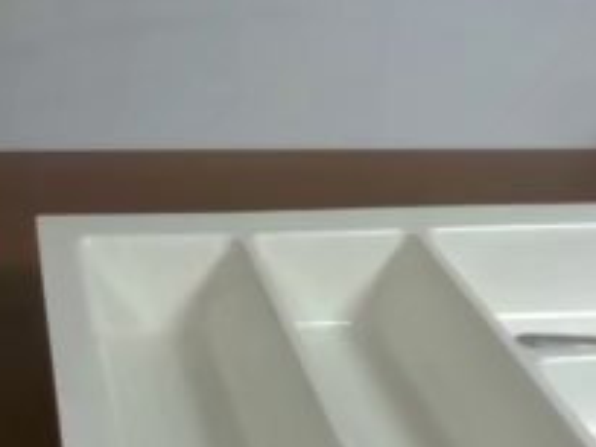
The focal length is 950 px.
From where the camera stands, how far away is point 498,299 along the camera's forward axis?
47.8 cm

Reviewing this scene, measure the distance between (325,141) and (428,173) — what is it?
70mm

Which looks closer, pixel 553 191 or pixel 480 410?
pixel 480 410

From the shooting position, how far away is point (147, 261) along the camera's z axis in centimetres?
42.4

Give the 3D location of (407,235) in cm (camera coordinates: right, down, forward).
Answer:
(4.7, 0.6, 45.5)

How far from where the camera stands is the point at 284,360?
1.243ft

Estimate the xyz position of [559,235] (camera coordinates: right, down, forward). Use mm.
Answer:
(117, 6, 474)

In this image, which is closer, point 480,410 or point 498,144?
point 480,410

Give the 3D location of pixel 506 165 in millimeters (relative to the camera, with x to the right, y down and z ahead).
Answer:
(133, -37, 673)

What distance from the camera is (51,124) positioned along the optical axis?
600 mm

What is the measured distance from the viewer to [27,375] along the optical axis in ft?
1.299

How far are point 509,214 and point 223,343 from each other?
0.149 meters

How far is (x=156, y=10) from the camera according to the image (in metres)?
0.586

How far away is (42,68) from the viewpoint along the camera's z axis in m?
0.583

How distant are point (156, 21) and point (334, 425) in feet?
1.107

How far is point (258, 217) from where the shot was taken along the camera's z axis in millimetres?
446

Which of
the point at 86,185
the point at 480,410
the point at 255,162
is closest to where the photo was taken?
the point at 480,410

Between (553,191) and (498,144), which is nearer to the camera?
(553,191)

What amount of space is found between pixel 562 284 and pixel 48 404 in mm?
251

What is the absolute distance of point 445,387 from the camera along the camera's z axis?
417 mm

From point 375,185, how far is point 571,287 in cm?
16.6

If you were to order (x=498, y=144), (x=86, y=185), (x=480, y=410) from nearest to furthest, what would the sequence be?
(x=480, y=410)
(x=86, y=185)
(x=498, y=144)

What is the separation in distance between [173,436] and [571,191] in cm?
35.9
